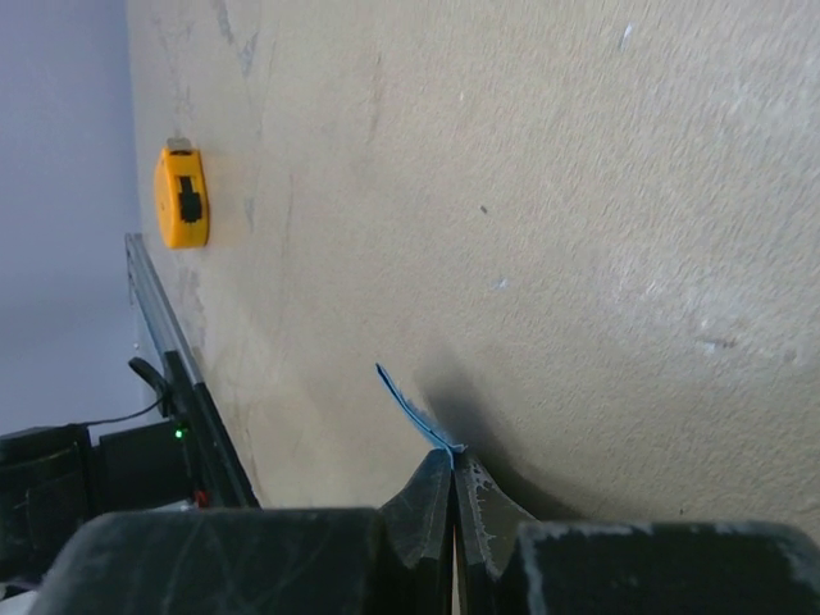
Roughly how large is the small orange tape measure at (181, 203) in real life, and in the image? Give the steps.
Physical span ~ 6.5 cm
Edges: (174, 139), (187, 247)
Span in the image = sqrt((187 - 174)**2 + (247 - 139)**2) = 109 px
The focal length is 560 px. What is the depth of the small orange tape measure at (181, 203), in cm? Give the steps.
Distance = focal length * physical span / span in the image = 560 * 6.5 / 109 = 33.4 cm
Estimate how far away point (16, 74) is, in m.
0.472
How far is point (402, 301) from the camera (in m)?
0.170
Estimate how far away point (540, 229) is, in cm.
11.9
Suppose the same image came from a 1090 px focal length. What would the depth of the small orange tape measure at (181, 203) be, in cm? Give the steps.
Distance = focal length * physical span / span in the image = 1090 * 6.5 / 109 = 65.0 cm
